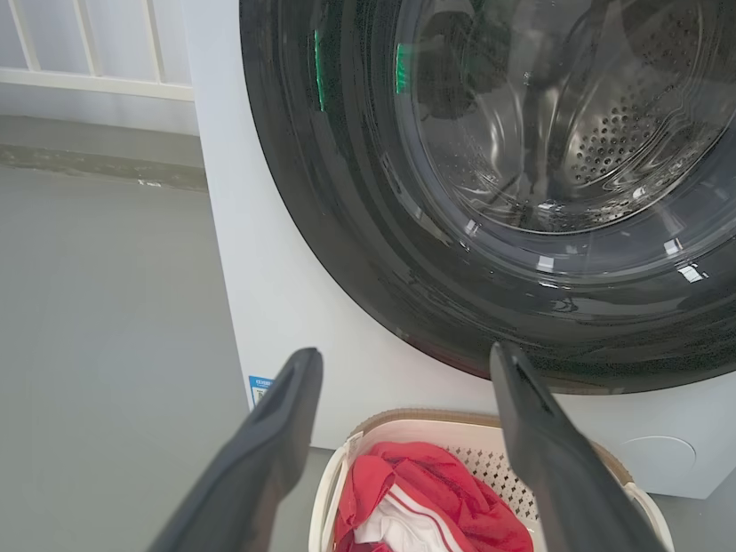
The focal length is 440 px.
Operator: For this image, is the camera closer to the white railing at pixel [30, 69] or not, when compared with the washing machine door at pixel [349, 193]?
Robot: No
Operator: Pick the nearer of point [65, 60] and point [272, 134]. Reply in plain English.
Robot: Point [272, 134] sits closer.
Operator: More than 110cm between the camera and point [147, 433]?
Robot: No
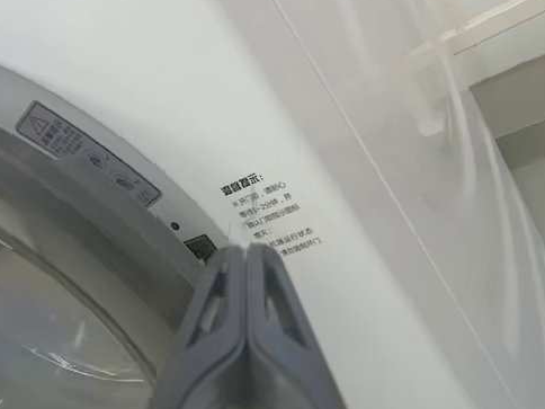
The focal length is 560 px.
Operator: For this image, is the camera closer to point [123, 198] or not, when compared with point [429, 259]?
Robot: Yes
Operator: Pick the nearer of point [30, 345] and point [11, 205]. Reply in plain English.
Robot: Point [11, 205] sits closer.
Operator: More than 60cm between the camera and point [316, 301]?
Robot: No
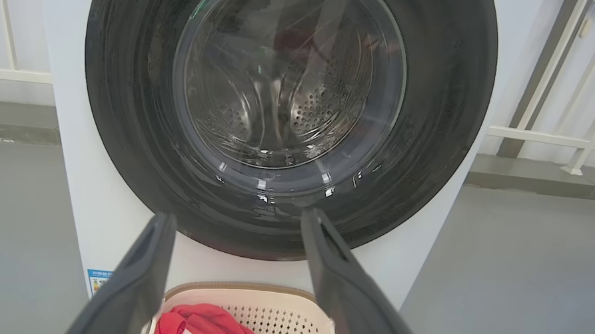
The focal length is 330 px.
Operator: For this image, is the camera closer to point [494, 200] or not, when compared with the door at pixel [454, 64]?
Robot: No
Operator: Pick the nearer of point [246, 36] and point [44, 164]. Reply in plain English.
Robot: Point [246, 36] sits closer.
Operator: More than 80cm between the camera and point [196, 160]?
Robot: No
